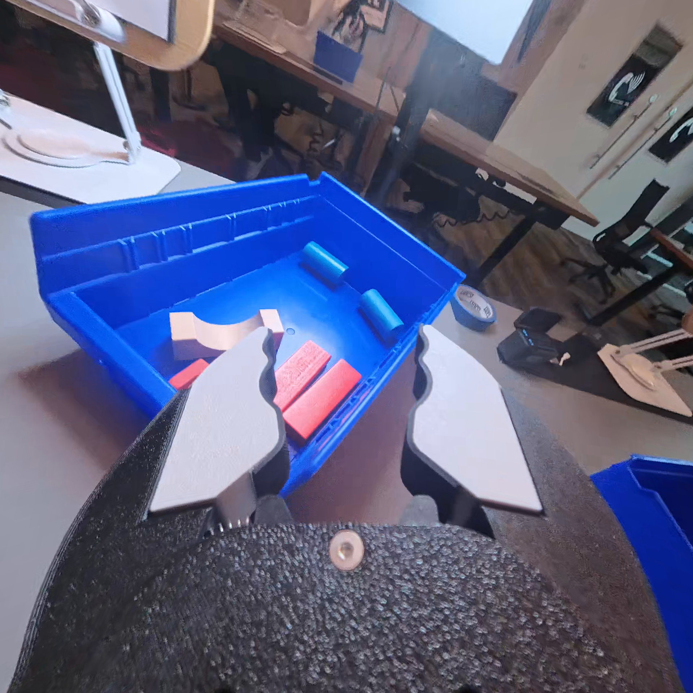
- the surface at (684, 5) depth from viewpoint: 9.7 ft
- the surface at (638, 82) distance from viewpoint: 11.1 ft
- which nearer the surface at (646, 316) vs the surface at (213, 228): The surface at (213, 228)
- the surface at (286, 61) to the surface at (667, 109) dist: 16.9 ft
